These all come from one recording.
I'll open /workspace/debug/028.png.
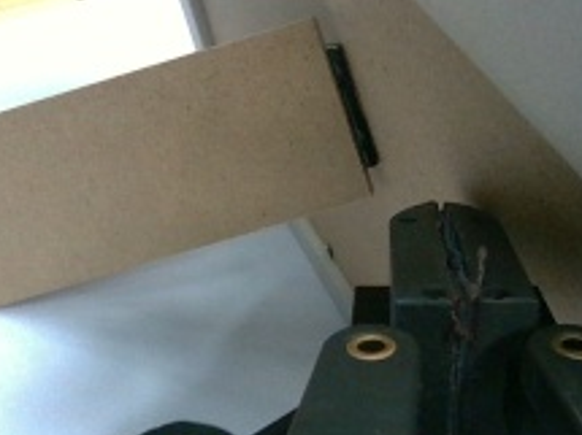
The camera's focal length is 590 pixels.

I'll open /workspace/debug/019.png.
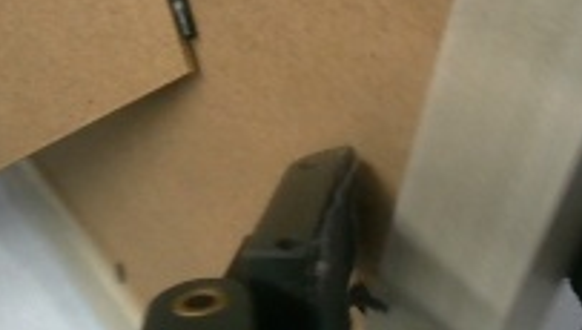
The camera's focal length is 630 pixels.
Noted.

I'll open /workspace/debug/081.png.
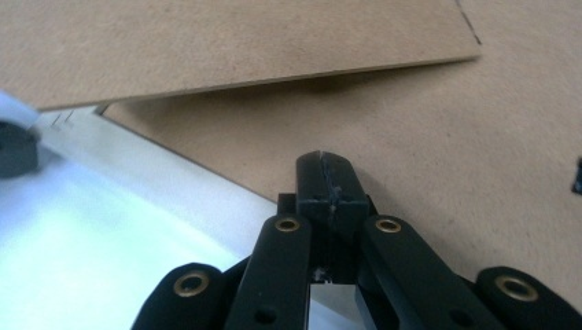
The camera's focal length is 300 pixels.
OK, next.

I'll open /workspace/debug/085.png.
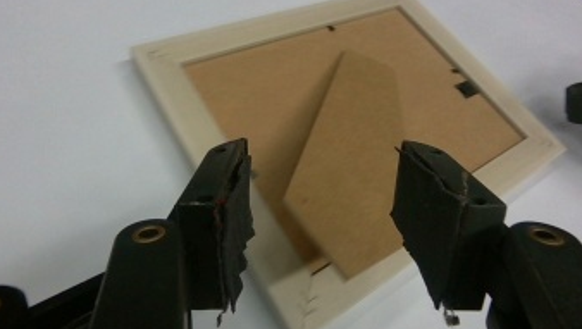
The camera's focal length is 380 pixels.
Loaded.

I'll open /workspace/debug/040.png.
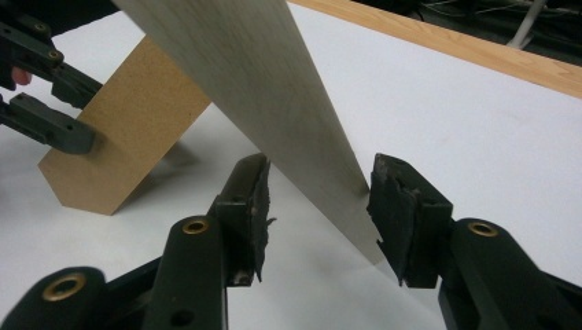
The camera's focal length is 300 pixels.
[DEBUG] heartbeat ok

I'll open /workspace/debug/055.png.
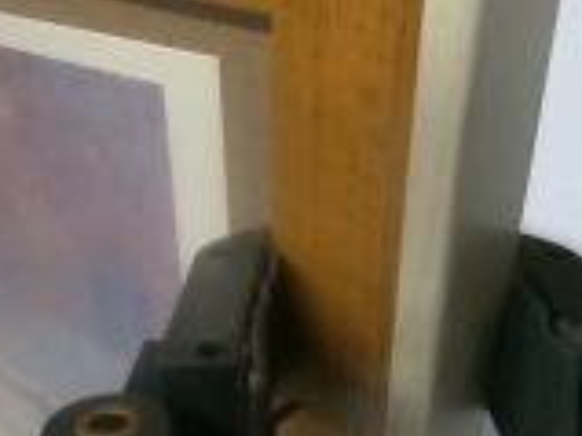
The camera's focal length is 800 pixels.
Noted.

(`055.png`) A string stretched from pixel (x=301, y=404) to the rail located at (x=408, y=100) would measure 40 mm.
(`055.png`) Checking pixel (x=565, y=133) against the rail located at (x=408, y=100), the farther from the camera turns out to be pixel (x=565, y=133).
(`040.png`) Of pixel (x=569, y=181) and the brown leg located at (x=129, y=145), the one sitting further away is pixel (x=569, y=181).
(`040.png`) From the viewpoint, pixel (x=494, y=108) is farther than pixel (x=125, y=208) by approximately 47 mm.
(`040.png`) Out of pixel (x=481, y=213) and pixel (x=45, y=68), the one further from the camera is pixel (x=481, y=213).
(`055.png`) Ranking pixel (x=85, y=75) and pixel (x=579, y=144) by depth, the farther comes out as pixel (x=579, y=144).
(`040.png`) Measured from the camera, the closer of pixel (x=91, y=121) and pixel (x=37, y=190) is pixel (x=91, y=121).
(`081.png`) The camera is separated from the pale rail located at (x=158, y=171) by 142 mm.
